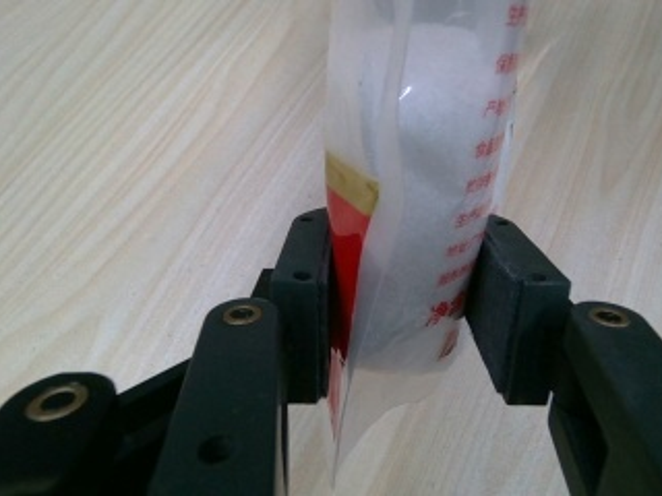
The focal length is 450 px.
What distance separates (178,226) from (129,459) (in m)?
0.161

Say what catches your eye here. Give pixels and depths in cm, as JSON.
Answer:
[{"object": "pouch", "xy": [418, 156], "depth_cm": 7.2}]

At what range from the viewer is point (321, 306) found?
8.3 cm

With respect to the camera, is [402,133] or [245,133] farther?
[245,133]

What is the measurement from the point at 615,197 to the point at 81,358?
24.7cm

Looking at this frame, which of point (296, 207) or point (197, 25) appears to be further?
point (197, 25)

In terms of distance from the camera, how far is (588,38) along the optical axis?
245 mm

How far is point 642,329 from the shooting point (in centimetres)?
6.7

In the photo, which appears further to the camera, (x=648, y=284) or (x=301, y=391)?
(x=648, y=284)

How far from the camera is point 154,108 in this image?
24.5 centimetres

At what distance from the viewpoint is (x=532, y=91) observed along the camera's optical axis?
231mm

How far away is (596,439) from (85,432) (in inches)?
2.83

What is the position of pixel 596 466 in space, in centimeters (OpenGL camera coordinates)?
(4.0, -3.3, -6.3)

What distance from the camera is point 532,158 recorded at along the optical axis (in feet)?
0.703

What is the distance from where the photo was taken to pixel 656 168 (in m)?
0.207

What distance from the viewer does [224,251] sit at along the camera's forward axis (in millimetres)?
207

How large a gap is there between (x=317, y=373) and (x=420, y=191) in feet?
0.128

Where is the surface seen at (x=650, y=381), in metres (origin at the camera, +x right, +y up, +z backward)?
(0.043, -0.018, -0.057)
